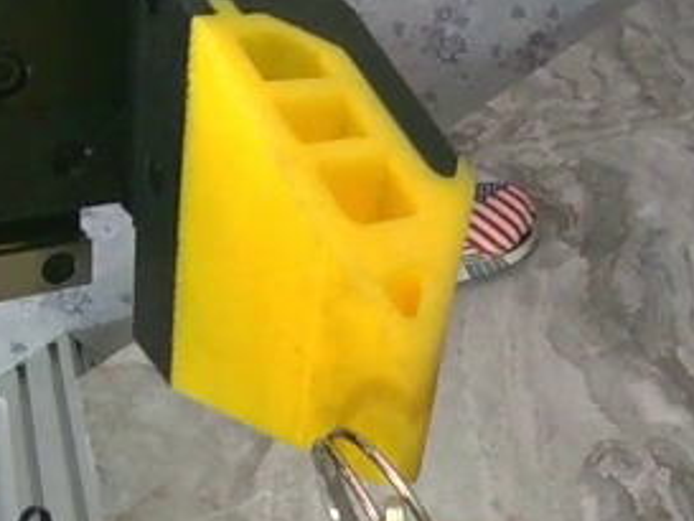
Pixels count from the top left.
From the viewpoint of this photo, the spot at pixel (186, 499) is 60.3 cm away.
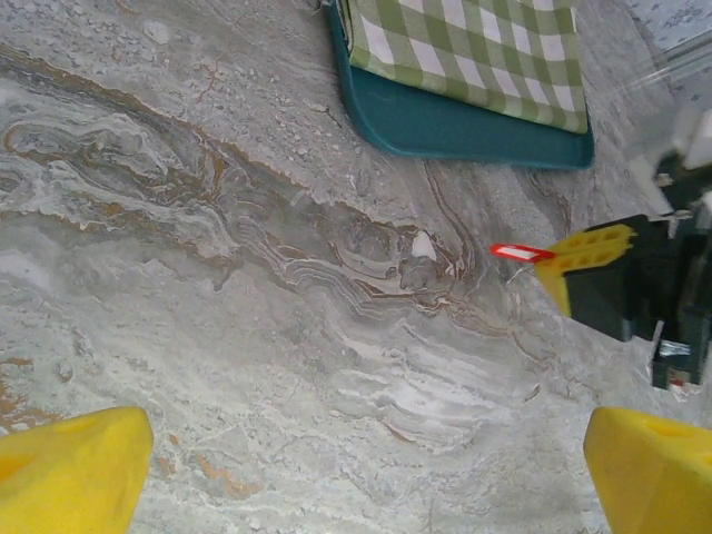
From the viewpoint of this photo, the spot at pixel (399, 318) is 25.4 cm away.
